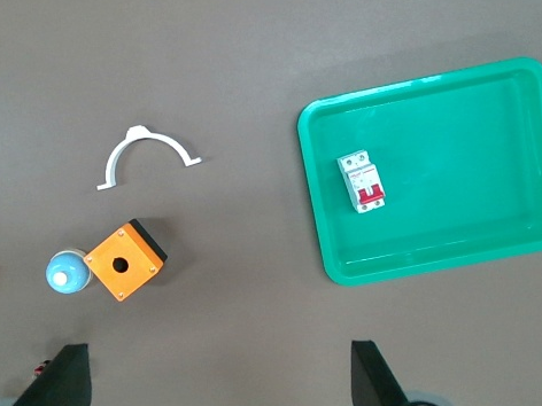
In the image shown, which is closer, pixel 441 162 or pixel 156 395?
pixel 441 162

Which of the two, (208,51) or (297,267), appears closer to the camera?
(208,51)

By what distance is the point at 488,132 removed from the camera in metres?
0.621

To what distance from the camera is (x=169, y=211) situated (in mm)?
638

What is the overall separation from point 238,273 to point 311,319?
130 mm

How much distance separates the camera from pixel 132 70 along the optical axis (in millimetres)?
600

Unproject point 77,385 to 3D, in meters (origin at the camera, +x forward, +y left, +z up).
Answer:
(0.139, 0.061, -0.058)

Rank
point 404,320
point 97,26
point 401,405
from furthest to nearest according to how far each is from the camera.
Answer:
point 404,320 → point 97,26 → point 401,405

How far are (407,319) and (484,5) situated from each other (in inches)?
17.75

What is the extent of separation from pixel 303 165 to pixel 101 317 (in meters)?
0.380

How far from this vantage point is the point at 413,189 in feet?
2.083

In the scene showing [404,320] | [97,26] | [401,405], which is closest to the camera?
[401,405]

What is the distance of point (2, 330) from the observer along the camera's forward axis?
0.670 m

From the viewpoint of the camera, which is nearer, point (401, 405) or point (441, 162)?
point (401, 405)

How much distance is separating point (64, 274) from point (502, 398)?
0.678m

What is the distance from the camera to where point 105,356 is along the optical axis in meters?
0.679

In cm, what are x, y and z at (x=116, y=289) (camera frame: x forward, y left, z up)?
(59.4, 20.9, -11.7)

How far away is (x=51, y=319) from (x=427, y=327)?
569mm

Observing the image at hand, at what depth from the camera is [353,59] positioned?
0.602m

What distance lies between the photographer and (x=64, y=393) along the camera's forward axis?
0.128m

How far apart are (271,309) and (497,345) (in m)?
0.342

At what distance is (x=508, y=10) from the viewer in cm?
59.3

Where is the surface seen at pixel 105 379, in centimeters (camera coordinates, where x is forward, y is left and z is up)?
(68.6, 25.9, -27.5)
